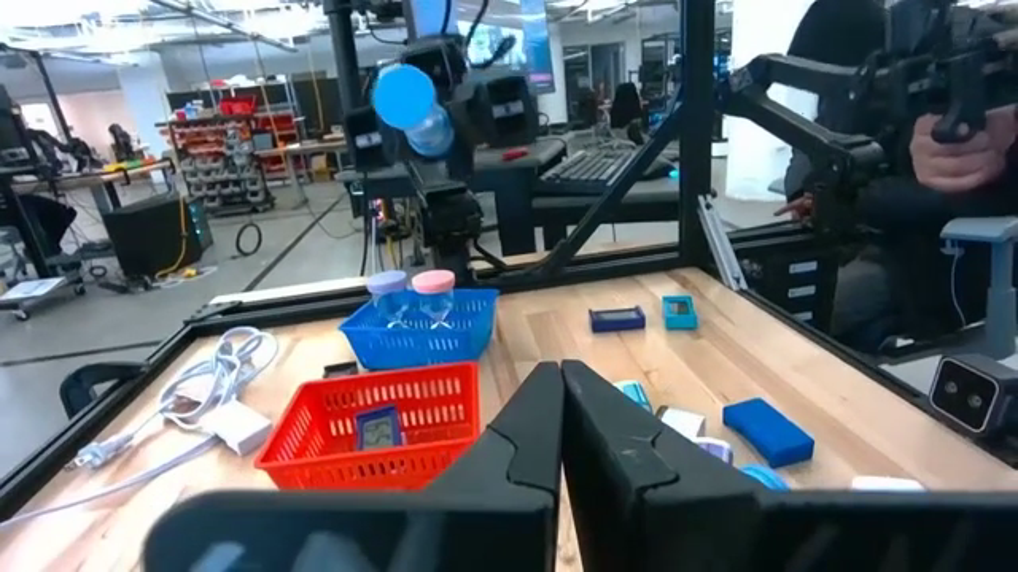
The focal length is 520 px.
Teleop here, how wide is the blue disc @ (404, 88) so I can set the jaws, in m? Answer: 0.046 meters or so.
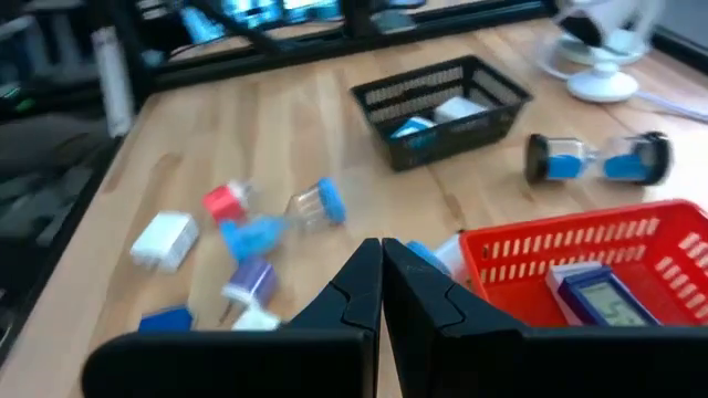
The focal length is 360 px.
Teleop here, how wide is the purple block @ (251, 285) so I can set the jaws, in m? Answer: 0.033 meters or so.
